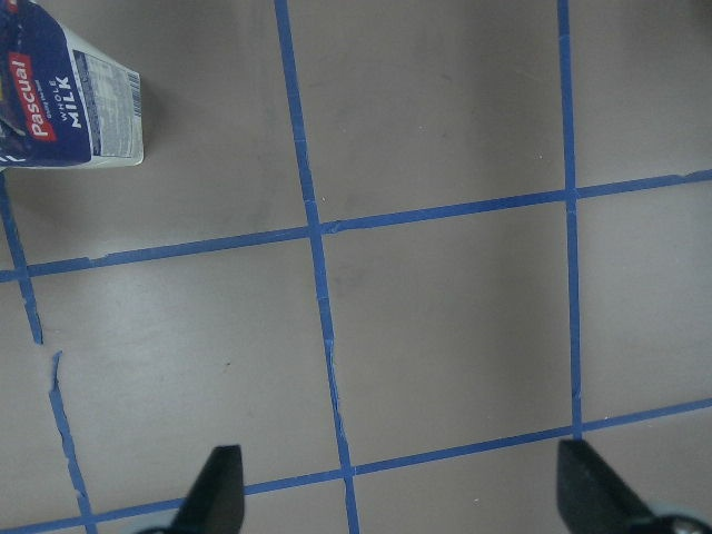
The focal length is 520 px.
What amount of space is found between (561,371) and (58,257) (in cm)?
47.3

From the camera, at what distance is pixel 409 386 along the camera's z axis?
19.53 inches

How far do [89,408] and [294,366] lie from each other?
18.5cm

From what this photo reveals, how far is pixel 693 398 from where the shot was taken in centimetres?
54.1

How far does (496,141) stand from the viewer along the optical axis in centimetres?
45.7

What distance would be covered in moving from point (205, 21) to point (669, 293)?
1.614 feet

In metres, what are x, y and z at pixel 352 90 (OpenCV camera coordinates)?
(-0.005, -0.147, 0.433)

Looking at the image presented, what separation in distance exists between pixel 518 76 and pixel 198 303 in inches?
13.44

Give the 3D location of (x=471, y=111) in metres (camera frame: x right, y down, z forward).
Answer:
(0.098, -0.135, 0.449)

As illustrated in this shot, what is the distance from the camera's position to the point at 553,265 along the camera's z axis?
0.488m

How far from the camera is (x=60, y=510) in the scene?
1.569ft

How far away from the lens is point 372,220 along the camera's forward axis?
1.501ft

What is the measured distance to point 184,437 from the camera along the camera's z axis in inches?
18.83

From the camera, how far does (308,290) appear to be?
46.4 centimetres

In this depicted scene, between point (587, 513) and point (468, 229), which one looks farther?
point (468, 229)

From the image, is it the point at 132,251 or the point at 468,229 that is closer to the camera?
the point at 132,251

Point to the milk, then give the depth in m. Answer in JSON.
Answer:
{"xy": [75, 108], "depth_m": 0.299}

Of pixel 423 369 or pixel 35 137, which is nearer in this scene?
pixel 35 137
